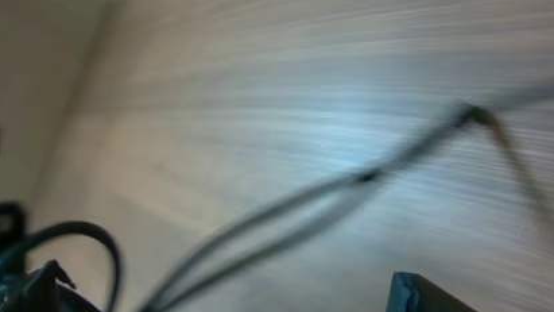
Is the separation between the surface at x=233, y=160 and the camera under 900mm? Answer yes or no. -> yes
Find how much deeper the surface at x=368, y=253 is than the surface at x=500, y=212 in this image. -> around 51mm
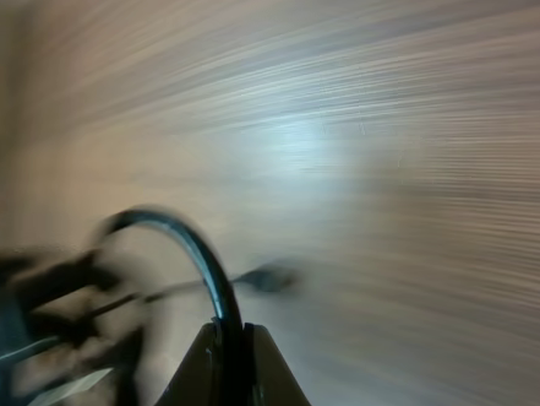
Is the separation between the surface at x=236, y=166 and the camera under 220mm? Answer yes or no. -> no
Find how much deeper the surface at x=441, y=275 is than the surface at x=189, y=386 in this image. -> around 179mm
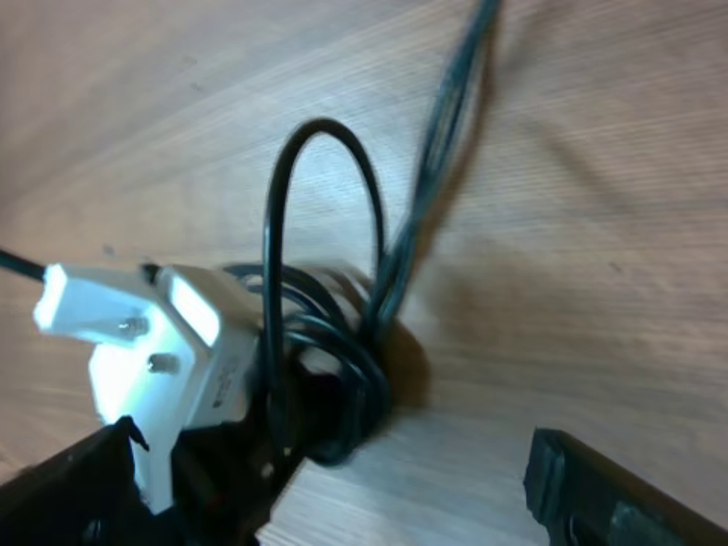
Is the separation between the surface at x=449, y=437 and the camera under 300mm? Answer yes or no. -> yes
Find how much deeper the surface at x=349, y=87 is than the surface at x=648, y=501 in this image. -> around 177mm
